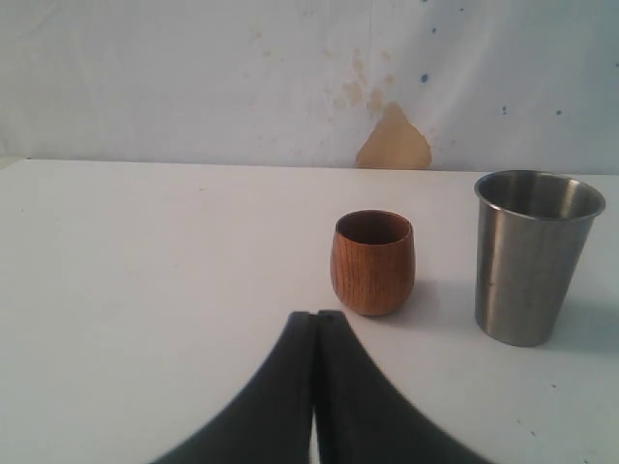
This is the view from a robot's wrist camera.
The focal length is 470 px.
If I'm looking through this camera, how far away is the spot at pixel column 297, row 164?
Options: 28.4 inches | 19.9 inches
28.4 inches

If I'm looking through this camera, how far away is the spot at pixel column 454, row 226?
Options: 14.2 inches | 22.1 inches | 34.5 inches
22.1 inches

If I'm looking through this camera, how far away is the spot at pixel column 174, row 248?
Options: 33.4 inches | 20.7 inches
20.7 inches

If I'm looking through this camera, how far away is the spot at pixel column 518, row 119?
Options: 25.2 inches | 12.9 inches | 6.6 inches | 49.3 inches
25.2 inches

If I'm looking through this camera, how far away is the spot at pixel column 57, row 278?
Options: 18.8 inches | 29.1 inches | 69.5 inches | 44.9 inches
18.8 inches

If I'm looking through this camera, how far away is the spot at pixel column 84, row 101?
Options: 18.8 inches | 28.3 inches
28.3 inches

